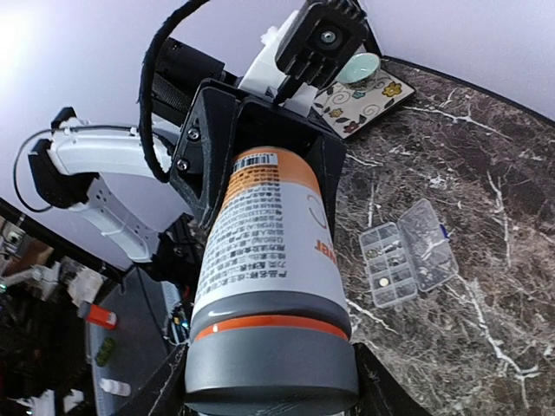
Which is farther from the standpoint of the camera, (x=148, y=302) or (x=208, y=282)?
(x=148, y=302)

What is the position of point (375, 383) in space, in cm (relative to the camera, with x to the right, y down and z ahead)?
(2.9, 4.7, 6.7)

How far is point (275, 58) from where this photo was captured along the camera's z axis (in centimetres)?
15.5

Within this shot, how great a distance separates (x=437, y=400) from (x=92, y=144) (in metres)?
0.530

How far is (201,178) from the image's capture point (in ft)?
0.532

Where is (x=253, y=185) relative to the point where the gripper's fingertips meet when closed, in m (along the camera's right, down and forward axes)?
(-0.006, -0.060, 0.018)

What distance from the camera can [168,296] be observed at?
66.1cm

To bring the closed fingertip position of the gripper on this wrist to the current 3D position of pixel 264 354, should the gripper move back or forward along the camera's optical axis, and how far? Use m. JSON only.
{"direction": "back", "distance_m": 0.028}

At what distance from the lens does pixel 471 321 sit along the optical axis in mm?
313

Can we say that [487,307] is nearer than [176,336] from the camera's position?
Yes

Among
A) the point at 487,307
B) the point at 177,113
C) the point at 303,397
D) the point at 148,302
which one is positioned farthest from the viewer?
the point at 148,302

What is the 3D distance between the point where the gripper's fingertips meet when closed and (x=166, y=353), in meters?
0.585

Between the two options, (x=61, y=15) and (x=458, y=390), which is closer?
(x=458, y=390)

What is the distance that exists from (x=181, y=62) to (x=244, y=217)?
18.3cm

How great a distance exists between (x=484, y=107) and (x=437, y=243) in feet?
1.012

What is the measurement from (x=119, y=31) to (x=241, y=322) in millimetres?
658

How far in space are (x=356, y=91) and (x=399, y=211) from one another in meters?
0.356

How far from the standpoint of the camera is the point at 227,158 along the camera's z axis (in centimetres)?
13.1

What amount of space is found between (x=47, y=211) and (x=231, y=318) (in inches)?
31.06

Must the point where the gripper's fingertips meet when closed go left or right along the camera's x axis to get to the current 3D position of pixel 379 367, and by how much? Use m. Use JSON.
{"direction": "right", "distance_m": 0.032}

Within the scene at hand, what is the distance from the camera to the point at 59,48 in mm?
451

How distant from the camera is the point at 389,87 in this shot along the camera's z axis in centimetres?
61.1

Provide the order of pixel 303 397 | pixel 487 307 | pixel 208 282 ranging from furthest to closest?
pixel 487 307 > pixel 208 282 > pixel 303 397

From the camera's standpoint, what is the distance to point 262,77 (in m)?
0.177

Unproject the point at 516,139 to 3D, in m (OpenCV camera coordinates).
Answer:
(0.435, -0.121, 0.388)

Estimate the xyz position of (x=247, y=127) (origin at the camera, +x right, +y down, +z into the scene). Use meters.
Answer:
(-0.013, -0.048, 0.172)

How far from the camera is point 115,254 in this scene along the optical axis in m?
0.785
